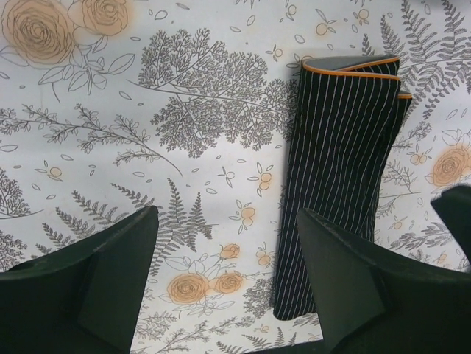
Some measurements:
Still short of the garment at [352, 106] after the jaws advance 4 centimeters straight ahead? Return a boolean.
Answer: true
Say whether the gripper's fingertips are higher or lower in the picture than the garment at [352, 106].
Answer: lower
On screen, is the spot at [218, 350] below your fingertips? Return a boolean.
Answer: true
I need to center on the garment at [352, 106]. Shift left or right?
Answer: right
